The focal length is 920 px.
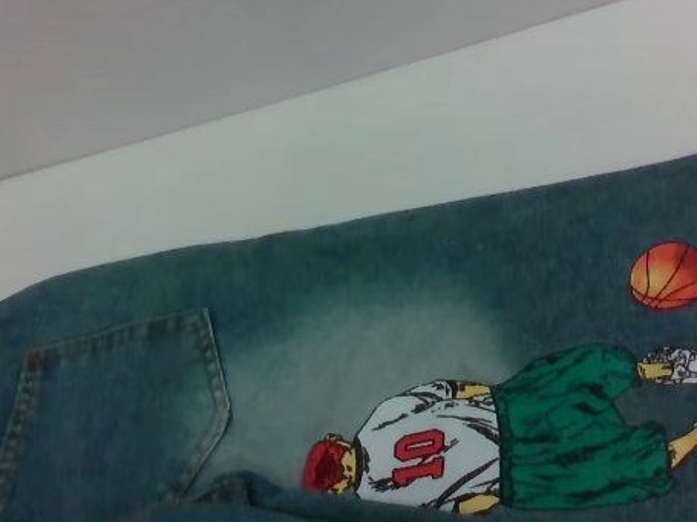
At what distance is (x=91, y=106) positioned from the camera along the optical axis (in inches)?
21.57

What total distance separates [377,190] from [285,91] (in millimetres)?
110

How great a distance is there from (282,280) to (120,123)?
0.195m

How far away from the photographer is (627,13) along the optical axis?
0.428m

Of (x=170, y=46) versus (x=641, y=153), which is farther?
(x=170, y=46)

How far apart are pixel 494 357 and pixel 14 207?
1.234 feet

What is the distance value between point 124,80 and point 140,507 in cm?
25.1

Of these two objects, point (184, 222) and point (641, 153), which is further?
point (184, 222)

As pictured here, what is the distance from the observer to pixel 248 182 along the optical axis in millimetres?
493

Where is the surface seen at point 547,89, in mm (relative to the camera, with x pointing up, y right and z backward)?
(78, 90, -423)

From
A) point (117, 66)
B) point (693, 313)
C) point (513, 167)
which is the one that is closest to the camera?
point (693, 313)

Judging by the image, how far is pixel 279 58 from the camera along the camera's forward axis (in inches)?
19.51

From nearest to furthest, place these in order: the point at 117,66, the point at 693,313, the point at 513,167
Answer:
1. the point at 693,313
2. the point at 513,167
3. the point at 117,66

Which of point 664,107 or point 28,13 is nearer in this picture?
point 664,107

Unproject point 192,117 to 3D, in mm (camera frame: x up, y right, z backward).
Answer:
(85, -92, -545)

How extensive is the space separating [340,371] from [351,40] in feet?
0.617

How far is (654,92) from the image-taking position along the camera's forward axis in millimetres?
389

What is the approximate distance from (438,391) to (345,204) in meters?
0.126

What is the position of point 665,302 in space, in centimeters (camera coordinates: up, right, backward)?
(-1.4, 11.0, -32.5)

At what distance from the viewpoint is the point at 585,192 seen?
372 mm

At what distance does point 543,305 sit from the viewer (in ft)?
1.147

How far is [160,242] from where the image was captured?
50.0 centimetres

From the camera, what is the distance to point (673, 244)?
13.29 inches
